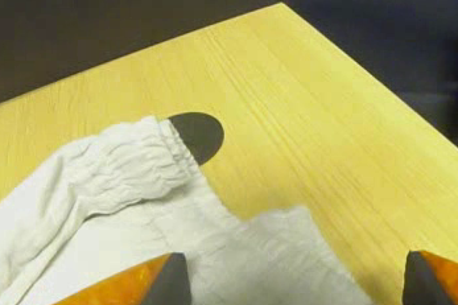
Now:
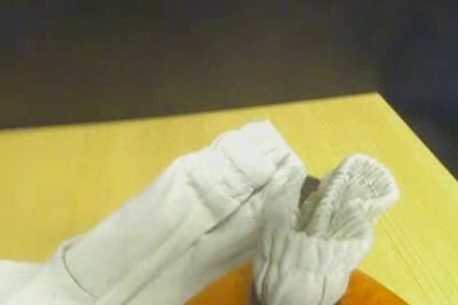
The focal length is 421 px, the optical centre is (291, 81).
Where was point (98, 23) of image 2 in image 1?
out of view
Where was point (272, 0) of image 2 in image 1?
out of view
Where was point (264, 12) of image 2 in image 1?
out of view
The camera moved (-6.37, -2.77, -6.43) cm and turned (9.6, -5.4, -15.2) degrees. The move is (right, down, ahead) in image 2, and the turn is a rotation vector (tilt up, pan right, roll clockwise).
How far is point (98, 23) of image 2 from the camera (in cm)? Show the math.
In image 1: out of view, so can't triangulate
Depth by eye ≈ 32.5 cm
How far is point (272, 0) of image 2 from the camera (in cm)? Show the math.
In image 1: out of view, so can't triangulate
Depth by eye ≈ 37.0 cm
